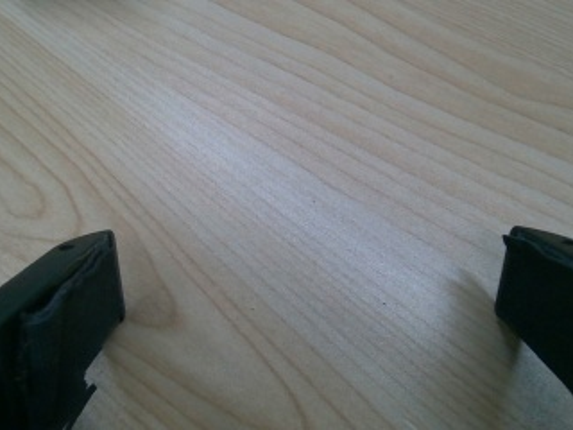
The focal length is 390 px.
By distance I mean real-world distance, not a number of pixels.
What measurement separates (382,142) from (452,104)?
0.030m

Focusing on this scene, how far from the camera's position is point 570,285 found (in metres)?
0.069

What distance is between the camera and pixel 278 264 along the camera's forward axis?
0.104 metres

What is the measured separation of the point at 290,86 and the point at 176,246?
0.066 meters

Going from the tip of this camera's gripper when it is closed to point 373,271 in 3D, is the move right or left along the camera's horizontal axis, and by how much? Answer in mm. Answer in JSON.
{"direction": "right", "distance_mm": 18}

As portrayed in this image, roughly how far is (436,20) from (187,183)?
0.371ft

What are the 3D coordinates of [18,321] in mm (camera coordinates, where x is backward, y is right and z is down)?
(-54, -38, 15)

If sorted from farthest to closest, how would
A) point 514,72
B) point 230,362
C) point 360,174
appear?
point 514,72 → point 360,174 → point 230,362

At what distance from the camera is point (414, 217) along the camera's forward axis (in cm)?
11.2

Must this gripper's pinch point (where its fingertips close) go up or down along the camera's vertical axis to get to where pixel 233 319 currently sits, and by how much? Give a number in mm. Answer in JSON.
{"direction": "down", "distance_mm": 20}

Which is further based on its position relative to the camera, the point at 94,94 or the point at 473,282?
the point at 94,94

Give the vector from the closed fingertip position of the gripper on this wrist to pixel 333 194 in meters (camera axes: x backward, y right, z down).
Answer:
(-0.001, 0.008, -0.012)

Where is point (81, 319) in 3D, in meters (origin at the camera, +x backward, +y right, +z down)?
(-0.067, -0.036, 0.018)

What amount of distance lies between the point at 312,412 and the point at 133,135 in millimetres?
94

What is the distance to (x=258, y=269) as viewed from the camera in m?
0.103

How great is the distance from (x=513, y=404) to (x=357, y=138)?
8.1 cm

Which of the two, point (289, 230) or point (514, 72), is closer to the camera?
point (289, 230)

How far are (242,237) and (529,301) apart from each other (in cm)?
6.8

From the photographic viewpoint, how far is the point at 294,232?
108mm

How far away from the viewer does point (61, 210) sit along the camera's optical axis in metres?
0.108

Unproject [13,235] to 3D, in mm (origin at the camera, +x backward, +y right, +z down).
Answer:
(-104, -75, 6)

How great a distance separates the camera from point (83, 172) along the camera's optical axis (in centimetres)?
11.3

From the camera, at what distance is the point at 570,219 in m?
0.114

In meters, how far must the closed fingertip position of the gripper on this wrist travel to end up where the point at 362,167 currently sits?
0.028

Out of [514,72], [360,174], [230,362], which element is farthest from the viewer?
[514,72]

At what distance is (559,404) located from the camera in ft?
0.304
